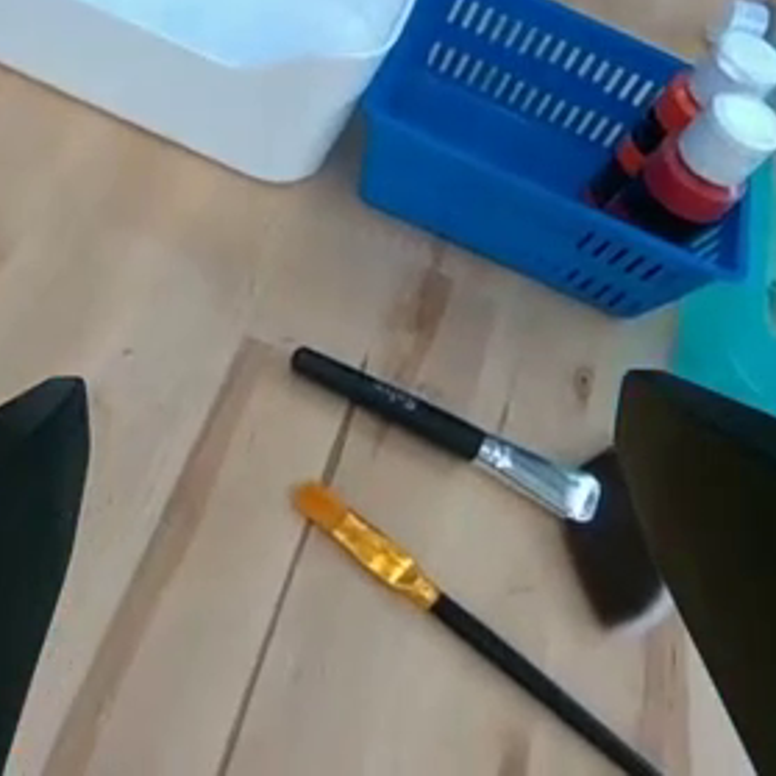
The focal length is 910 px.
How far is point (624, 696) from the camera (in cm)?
28.8
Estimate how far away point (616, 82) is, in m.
0.403
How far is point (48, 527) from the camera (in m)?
0.091
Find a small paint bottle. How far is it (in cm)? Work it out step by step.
Pixel: (674, 204)
Endpoints: (645, 229), (767, 107)
Apparent span = sqrt((767 - 645)**2 + (229 - 107)**2) = 173 px
Real span ~ 5.8 cm
Depth = focal length * real span / apparent span = 910 * 5.8 / 173 = 30.5 cm
